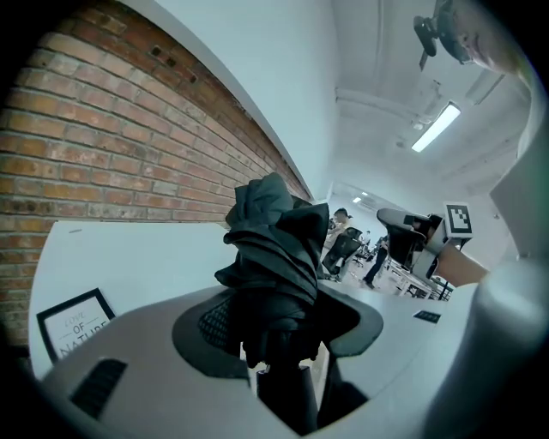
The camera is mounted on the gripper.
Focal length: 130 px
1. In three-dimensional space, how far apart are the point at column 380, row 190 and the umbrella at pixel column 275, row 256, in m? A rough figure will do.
3.21 meters
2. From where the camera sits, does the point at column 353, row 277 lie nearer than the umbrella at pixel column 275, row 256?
Nope
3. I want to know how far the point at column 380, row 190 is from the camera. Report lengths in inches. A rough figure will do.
90 inches
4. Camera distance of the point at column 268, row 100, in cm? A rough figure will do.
52 centimeters
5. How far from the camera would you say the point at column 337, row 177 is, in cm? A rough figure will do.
268 centimeters
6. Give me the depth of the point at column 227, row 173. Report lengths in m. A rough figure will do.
0.71 meters
